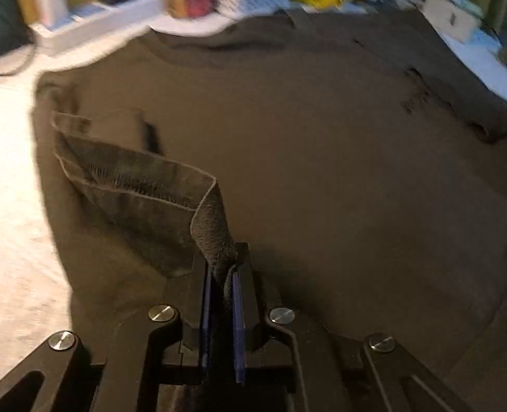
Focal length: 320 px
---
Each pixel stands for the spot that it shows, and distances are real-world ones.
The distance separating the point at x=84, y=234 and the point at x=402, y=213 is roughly 18.0 cm.
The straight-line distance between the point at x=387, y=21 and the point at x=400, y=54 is 8.8 cm.
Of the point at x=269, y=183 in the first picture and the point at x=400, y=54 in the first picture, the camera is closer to the point at x=269, y=183 in the first picture.
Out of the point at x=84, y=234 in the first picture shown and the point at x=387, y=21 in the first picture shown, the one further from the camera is the point at x=387, y=21 in the first picture shown.
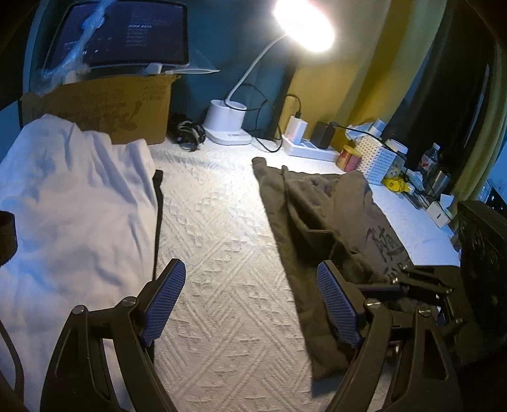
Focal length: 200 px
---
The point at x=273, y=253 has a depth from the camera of 21.9 cm.
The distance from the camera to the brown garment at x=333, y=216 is 27.8 cm.
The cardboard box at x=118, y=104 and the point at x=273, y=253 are 30.3 cm apart.
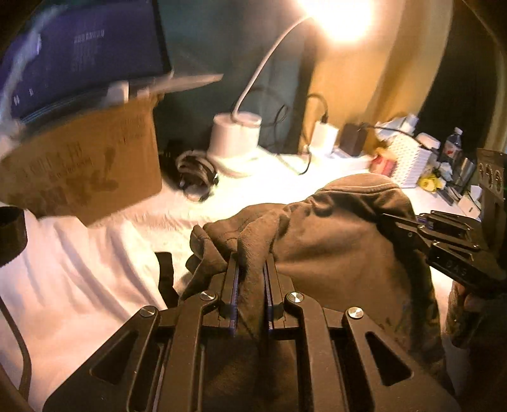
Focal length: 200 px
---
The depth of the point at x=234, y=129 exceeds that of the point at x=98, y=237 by 15.4 cm.
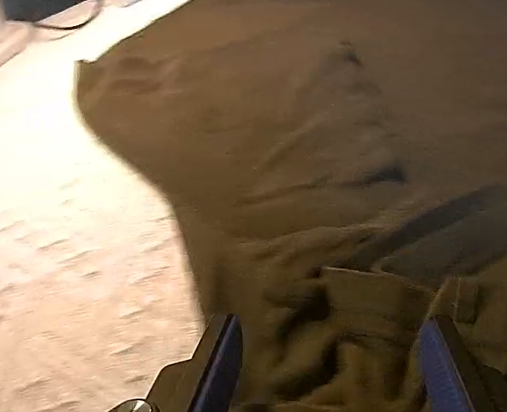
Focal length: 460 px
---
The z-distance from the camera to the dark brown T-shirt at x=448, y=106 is 23.3 cm.
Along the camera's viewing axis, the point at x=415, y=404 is 12.7 cm out.
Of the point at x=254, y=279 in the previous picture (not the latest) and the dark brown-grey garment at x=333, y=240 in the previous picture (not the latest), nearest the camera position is the point at x=254, y=279 in the previous picture (not the latest).
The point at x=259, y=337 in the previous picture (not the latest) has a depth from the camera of 7.0 cm.
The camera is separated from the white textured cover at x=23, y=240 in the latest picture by 21.1 cm.
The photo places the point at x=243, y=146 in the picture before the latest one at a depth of 31.4 cm.
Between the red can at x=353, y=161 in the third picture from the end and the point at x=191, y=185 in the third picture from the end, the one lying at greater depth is the red can at x=353, y=161 in the third picture from the end.
